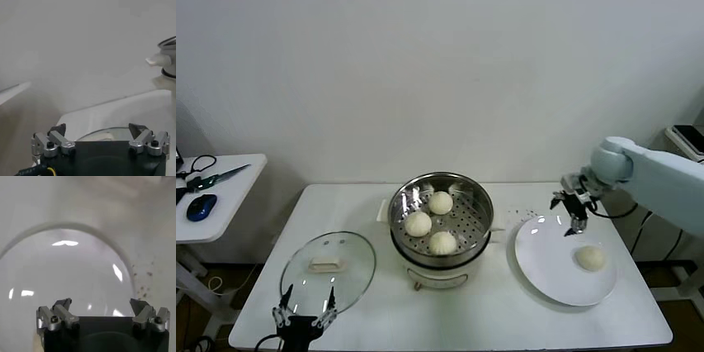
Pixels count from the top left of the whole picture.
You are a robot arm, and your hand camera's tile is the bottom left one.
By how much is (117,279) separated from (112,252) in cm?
6.5

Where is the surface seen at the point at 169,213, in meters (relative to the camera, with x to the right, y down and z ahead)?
(0.211, -0.131, 0.399)

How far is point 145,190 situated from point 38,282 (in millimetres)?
337

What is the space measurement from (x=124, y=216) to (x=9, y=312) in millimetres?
339

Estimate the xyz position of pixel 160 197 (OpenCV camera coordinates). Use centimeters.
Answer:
(18.4, -16.9, 39.6)

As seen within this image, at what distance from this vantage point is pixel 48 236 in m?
0.338

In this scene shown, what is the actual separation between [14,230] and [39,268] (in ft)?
0.324

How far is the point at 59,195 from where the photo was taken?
36.1 centimetres

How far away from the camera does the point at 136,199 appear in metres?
0.386

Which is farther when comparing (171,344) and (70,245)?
(171,344)

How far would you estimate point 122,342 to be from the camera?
5.00 inches

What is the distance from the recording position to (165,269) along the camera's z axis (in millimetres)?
398

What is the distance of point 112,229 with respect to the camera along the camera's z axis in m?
0.378

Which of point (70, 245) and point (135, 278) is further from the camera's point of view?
point (135, 278)

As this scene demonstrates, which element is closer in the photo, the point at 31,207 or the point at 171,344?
the point at 31,207

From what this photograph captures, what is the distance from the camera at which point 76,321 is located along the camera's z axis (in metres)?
0.147

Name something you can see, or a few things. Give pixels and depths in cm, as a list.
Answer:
- bare plate [58,281]: 35.8 cm

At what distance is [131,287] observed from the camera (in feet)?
1.202
